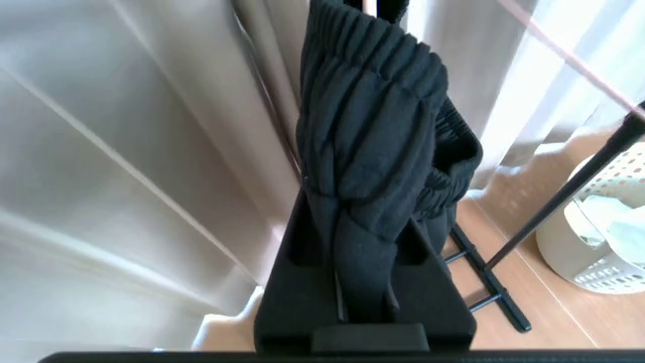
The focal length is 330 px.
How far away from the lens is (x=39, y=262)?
52.3 cm

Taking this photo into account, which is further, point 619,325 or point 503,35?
point 619,325

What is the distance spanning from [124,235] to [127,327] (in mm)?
407

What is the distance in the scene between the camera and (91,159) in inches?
17.21

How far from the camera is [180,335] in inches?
43.51

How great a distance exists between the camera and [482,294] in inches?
44.00

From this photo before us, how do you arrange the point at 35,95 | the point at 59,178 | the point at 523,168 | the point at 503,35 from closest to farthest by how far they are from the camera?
1. the point at 35,95
2. the point at 59,178
3. the point at 503,35
4. the point at 523,168

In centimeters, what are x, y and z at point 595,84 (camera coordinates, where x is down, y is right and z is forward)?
(-28.8, 82.0, 97.2)

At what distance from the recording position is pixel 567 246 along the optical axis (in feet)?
3.15

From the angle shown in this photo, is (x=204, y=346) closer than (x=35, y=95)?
No

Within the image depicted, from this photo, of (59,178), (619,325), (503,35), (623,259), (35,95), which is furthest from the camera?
(619,325)

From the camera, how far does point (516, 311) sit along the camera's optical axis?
41.56 inches

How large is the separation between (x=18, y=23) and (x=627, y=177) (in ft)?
4.87

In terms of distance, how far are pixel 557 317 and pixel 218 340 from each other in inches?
45.46

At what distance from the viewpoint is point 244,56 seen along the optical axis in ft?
1.41

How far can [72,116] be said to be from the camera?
1.252 ft

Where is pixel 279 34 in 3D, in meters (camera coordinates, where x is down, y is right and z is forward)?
(-0.187, -0.050, 0.420)

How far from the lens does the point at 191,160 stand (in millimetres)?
533

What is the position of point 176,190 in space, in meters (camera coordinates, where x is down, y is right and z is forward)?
(0.015, -0.243, 0.564)

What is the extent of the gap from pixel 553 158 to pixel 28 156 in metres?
1.61

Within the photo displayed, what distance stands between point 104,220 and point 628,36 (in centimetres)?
124.1

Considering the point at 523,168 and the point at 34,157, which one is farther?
the point at 523,168

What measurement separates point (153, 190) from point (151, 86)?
0.647ft
